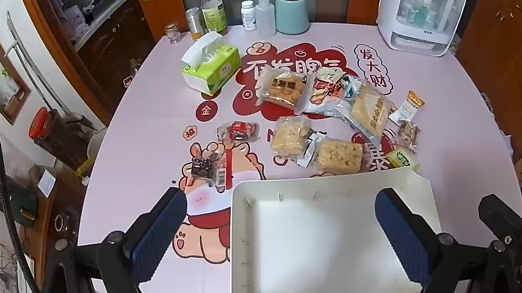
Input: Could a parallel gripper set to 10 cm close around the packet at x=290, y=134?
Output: Yes
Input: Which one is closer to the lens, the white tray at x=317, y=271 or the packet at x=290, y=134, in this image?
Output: The white tray is the nearer one.
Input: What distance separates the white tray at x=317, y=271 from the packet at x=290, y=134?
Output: About 0.257 m.
